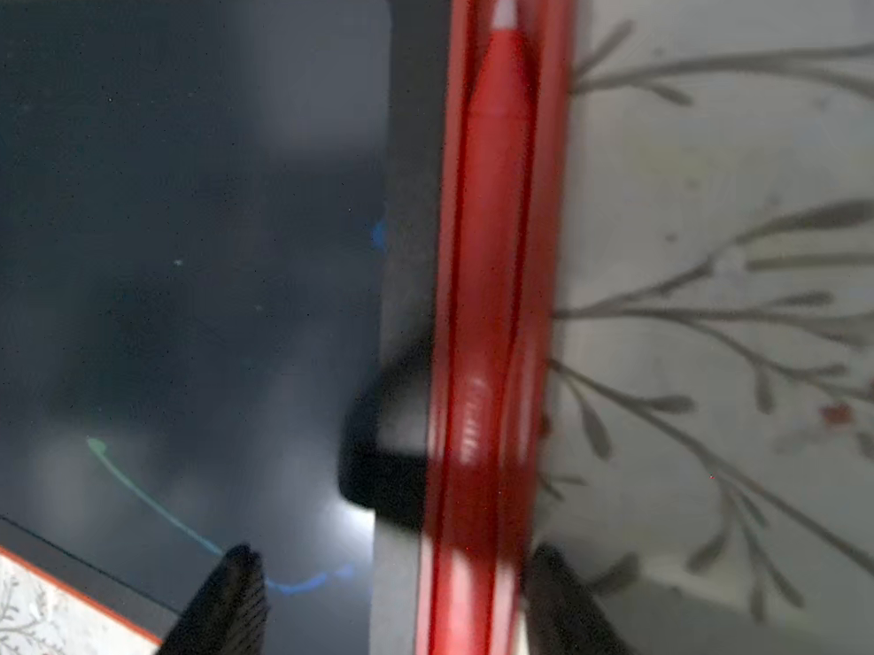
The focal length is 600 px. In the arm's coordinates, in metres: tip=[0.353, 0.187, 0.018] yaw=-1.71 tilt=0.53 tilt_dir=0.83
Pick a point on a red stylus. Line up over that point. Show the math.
Red stylus: at (498, 113)
Spot straight below the gripper: (414, 563)
Gap right in the picture ≈ 0.013 m
Gap up in the picture ≈ 0.068 m
Picture right, in the arm's axes = (cos(yaw), sin(yaw)) = (cos(-1.71), sin(-1.71)) = (-0.139, -0.990)
Picture up, in the arm's axes = (-sin(yaw), cos(yaw)) = (0.990, -0.139)
Move = gap right × picture right + gap up × picture up = 0.013 × (-0.139, -0.990) + 0.068 × (0.990, -0.139) = (0.066, -0.022) m
Target = tip + move = (0.353, 0.187) + (0.066, -0.022) = (0.419, 0.165) m
Distance to move = √(0.066² + (-0.022)²) = 0.070 m
Lined up before the move (within 0.02 m)? 0.070 ≥ 0.02, so no
